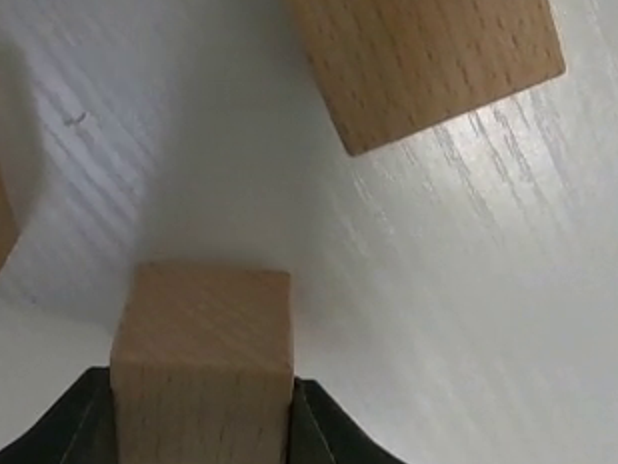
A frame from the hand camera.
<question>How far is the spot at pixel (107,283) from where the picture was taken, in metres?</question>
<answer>Looks like 0.153 metres.</answer>
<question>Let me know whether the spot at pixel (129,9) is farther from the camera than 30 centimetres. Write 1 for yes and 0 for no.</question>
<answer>0</answer>
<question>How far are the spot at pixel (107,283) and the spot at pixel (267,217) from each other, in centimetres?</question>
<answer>Straight line: 3.5 centimetres.</answer>
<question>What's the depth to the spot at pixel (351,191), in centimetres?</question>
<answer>Roughly 14.5 centimetres from the viewpoint.</answer>
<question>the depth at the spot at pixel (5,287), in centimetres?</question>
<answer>I'd say 15.3 centimetres.</answer>
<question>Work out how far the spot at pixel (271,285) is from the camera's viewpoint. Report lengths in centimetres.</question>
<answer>Depth: 14.7 centimetres.</answer>
